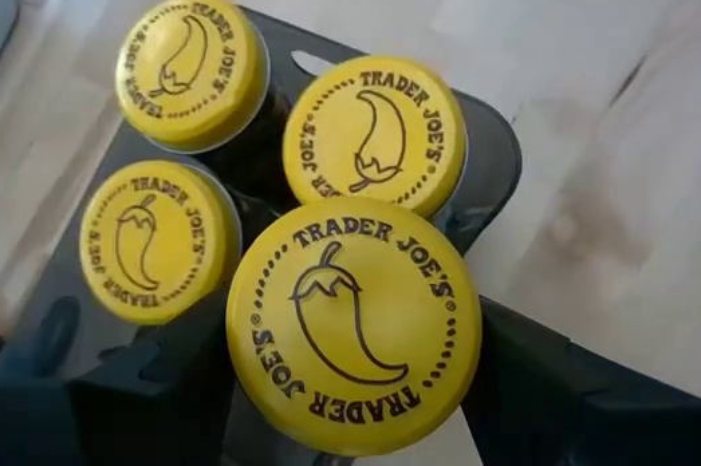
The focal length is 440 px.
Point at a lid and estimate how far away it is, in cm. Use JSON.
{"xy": [355, 331], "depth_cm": 7.6}
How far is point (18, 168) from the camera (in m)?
0.275
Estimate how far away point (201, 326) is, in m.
0.080
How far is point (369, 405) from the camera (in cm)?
7.3
